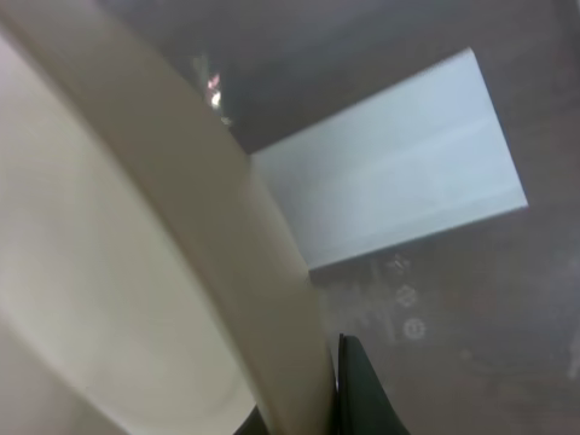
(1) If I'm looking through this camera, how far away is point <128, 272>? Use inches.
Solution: It's about 4.6in away.
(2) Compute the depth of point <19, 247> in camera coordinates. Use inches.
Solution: Depth: 5.2in.
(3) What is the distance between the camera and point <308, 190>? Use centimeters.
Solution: Roughly 21.2cm.
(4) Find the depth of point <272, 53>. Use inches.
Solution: 8.8in, roughly.
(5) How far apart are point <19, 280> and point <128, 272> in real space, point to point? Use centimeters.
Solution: Looks like 5.1cm.
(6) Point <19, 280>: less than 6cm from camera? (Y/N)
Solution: N.
